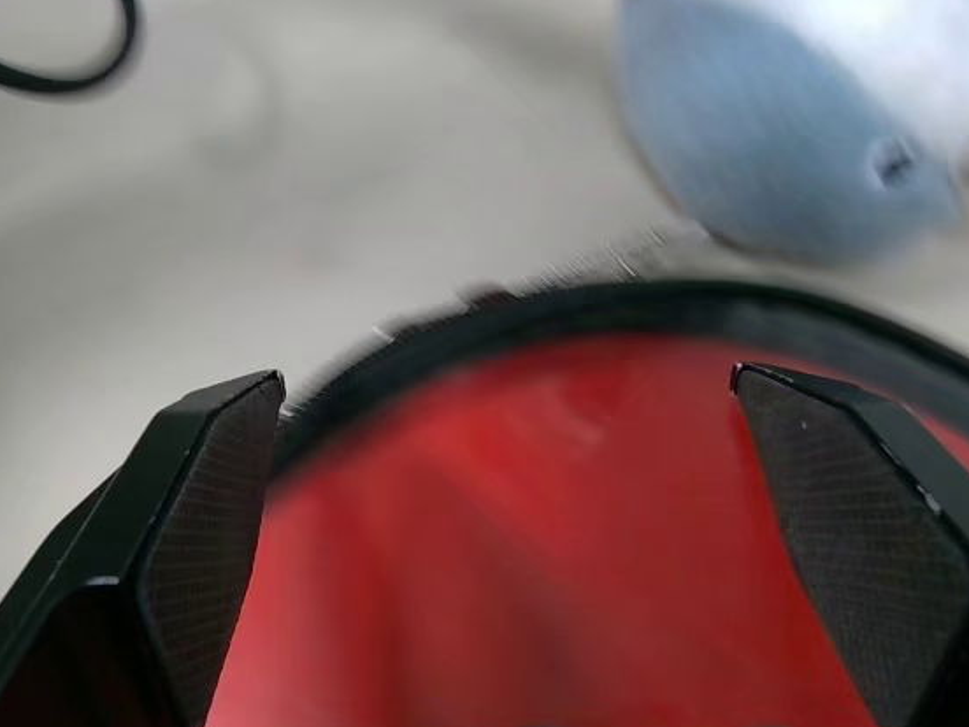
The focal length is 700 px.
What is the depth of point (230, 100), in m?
0.233
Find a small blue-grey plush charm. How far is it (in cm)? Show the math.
Pixel: (755, 129)
Opposite edges: (692, 217), (812, 44)
Size in pixels = √((812 - 692)² + (217 - 44)²) = 211 px
Physical size ≈ 4.5 cm
Distance from the camera = focal length × physical size / size in pixels = 700 × 4.5 / 211 = 14.9 cm
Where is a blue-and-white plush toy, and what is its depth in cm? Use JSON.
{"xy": [811, 55], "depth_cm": 13.7}
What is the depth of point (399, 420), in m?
0.137
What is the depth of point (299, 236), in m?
0.198
